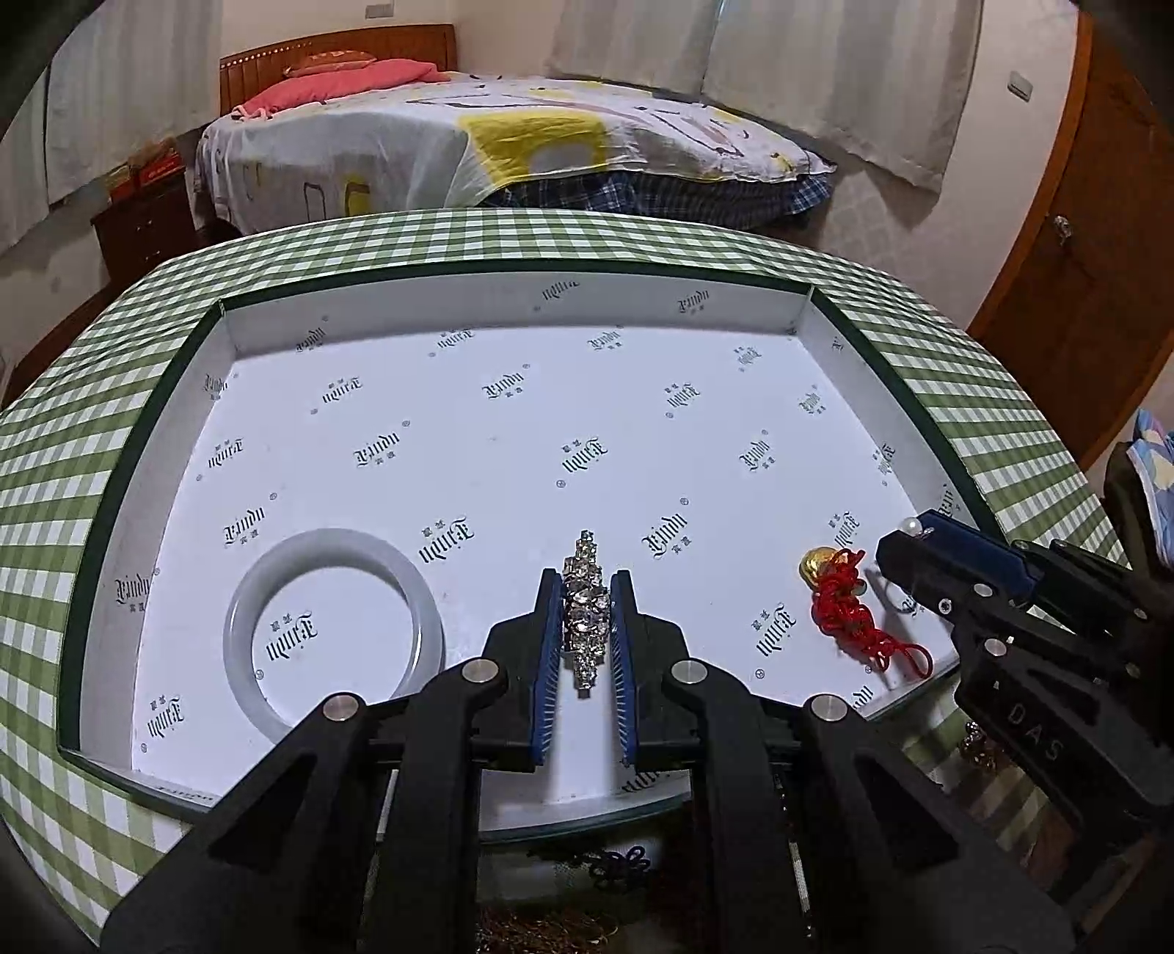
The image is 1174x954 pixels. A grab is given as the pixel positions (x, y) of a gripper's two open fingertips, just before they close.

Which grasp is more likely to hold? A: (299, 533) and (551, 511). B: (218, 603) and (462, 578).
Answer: B

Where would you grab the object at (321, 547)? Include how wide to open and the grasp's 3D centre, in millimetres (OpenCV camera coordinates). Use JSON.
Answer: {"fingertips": [[208, 640], [462, 575]], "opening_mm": 89, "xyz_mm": [-77, 41, 111]}

